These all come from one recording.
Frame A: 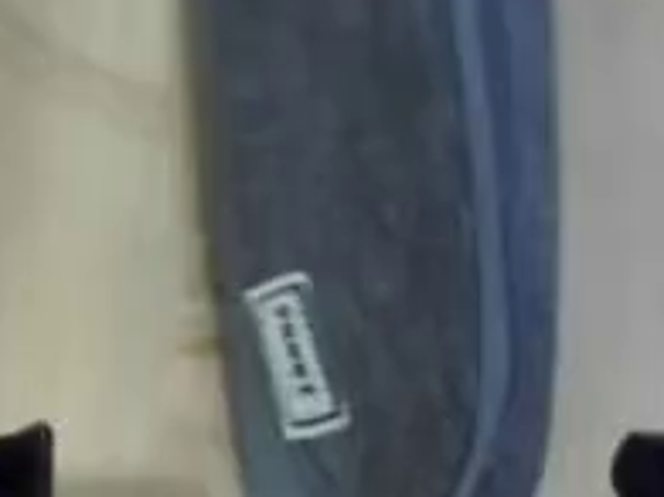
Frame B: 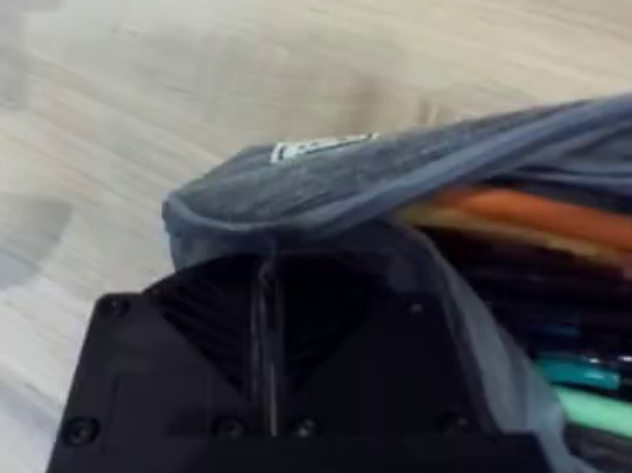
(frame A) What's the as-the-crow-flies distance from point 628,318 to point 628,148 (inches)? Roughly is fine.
About 2 inches, straight-line.
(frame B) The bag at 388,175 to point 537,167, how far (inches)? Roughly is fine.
About 2 inches, straight-line.
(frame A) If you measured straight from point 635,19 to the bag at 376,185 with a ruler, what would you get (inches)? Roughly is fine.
~5 inches
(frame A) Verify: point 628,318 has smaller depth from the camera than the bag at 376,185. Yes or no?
No
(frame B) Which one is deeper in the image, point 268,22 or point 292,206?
Point 268,22 is farther.
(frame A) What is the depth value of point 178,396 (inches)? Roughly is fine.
Its depth is about 13 inches.
